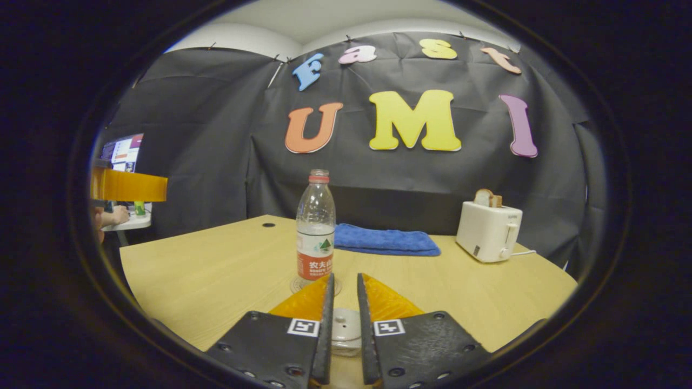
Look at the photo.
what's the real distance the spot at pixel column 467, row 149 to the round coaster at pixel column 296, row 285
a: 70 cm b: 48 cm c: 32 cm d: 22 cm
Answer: a
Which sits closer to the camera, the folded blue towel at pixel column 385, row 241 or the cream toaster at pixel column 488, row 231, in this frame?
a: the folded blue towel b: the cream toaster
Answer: b
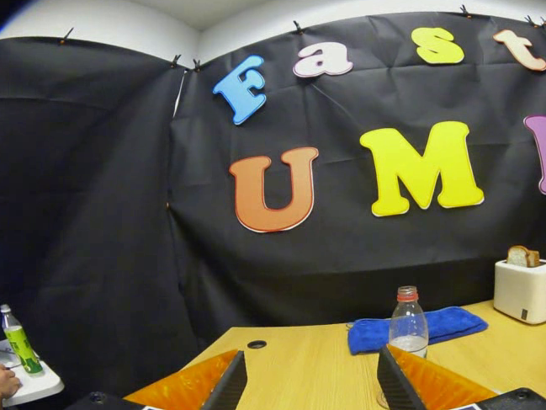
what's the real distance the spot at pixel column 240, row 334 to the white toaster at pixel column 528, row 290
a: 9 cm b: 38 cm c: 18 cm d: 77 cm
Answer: d
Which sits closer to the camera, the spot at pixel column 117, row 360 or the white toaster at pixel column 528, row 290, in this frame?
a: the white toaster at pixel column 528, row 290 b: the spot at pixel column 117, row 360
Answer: a
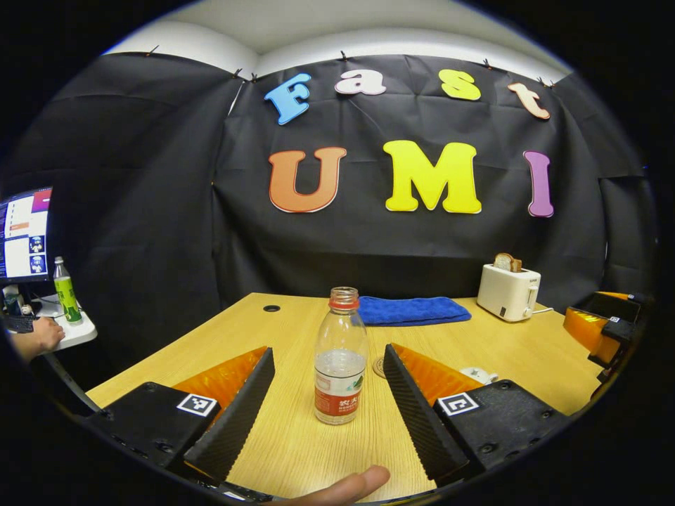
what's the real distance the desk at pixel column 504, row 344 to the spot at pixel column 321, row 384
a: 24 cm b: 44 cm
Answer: b
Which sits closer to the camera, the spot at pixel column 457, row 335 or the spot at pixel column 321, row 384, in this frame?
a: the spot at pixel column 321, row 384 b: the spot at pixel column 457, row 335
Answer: a
